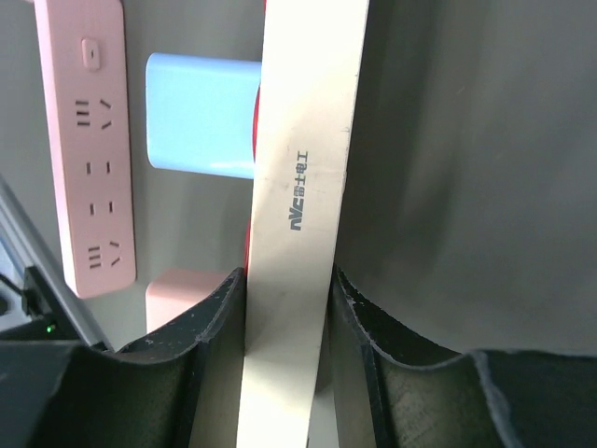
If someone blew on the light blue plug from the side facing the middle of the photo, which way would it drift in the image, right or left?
left
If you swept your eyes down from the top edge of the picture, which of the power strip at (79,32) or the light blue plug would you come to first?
the power strip
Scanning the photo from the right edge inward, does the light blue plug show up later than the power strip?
no
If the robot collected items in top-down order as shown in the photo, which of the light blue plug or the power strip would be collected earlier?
the power strip
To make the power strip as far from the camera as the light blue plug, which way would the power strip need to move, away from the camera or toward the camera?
toward the camera
